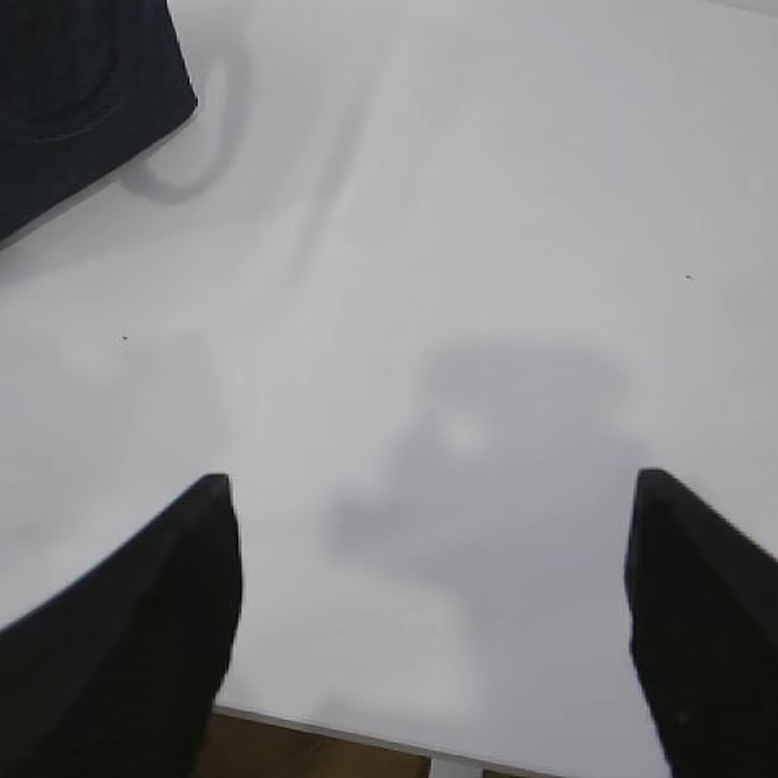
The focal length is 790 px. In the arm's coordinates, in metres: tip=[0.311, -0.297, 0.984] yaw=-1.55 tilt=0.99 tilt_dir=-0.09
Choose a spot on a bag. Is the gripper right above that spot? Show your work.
Bag: pixel (41, 93)
Spot straight below the gripper: (330, 729)
Error right in the image ≈ -0.141 m
Error up in the image ≈ 0.240 m
Image right, in the arm's axes = (cos(yaw), sin(yaw)) = (cos(-1.55), sin(-1.55)) = (0.021, -1.000)
Image up, in the arm's axes = (-sin(yaw), cos(yaw)) = (1.000, 0.021)
Move = error right × image right + error up × image up = -0.141 × (0.021, -1.000) + 0.240 × (1.000, 0.021) = (0.237, 0.146) m
Target = tip + move = (0.311, -0.297) + (0.237, 0.146) = (0.548, -0.151) m
Distance to move = √(0.237² + 0.146²) = 0.278 m
Lined up (within 0.02 m)? 0.278 ≥ 0.02, so no
